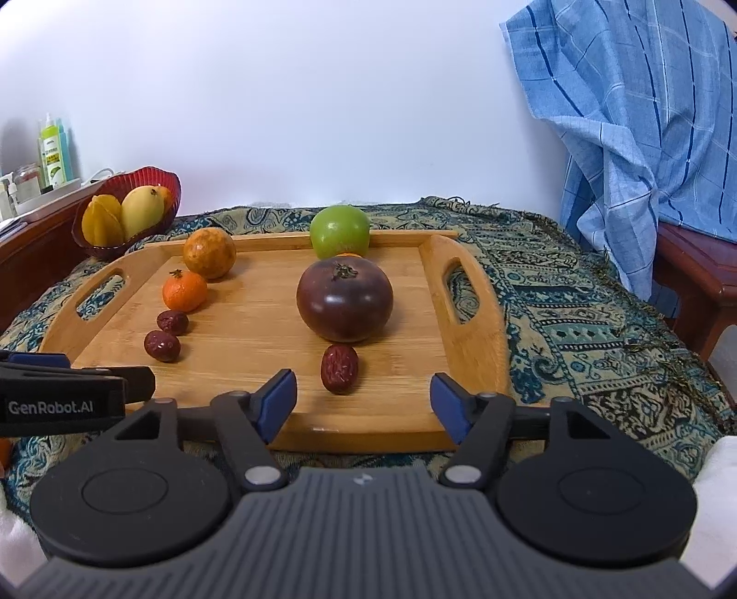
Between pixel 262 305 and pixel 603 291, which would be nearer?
pixel 262 305

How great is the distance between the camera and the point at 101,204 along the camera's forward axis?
0.38 metres

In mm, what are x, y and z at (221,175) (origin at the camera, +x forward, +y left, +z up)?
(658, 305, 254)

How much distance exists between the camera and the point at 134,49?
0.50m

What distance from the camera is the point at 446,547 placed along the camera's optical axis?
0.04 meters

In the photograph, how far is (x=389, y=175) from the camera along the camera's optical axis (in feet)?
2.15

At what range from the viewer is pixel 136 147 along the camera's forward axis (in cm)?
61.7

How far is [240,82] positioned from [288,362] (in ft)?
2.02

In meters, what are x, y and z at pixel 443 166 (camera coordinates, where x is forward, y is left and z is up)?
(0.643, -0.156, 0.256)

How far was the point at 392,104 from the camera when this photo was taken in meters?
0.59

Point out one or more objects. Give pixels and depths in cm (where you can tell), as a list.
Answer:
- red date [339, 362]: 19.3 cm
- dark purple tomato [344, 300]: 21.3 cm
- blue checked cloth [645, 115]
- green fruit [339, 231]: 30.1 cm
- patterned cloth [575, 295]: 29.9 cm
- wooden tray [474, 349]: 19.8 cm

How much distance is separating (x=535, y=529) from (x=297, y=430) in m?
0.13

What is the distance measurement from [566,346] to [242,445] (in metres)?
0.25

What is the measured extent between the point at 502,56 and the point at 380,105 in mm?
273

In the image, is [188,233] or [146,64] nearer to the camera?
[188,233]

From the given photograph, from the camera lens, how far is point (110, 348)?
22.6 cm

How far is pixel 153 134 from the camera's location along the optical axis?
23.85 inches

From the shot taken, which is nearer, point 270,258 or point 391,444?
point 391,444
